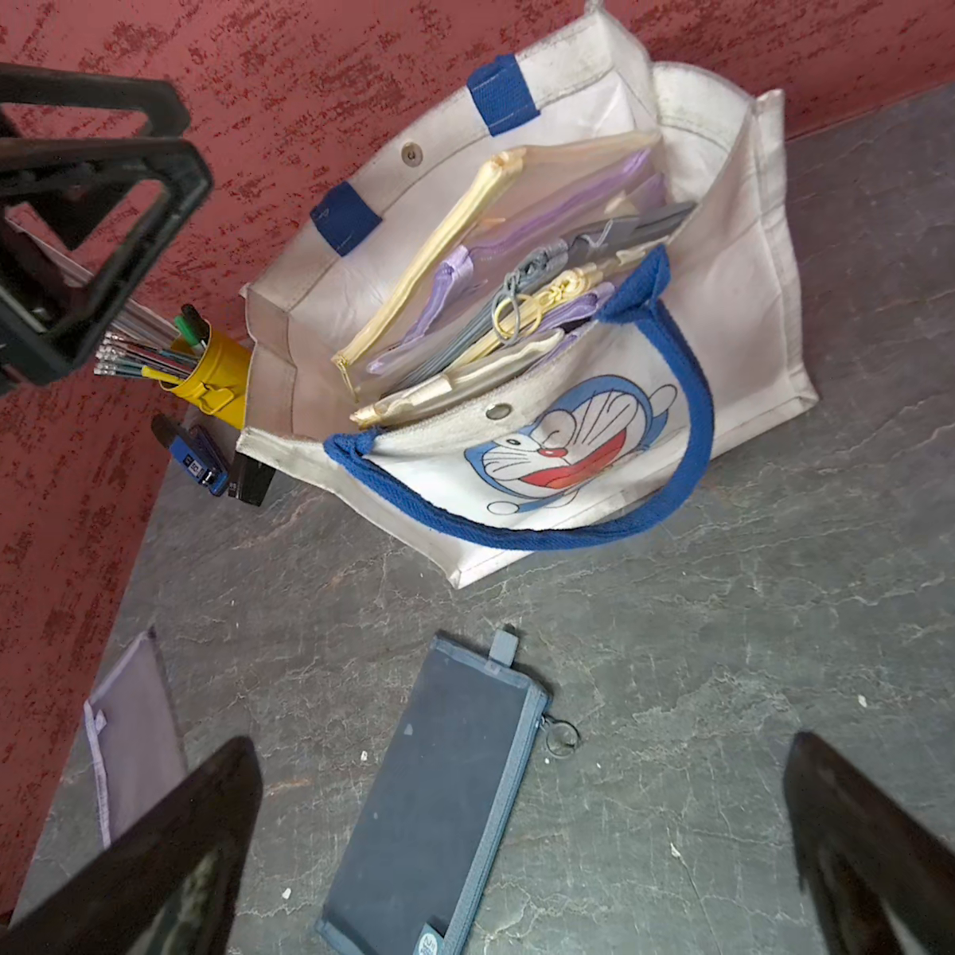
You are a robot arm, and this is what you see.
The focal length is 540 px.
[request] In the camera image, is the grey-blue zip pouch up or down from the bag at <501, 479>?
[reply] down
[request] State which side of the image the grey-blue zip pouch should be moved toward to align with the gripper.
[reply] right
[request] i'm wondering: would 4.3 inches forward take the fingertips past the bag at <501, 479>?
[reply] no
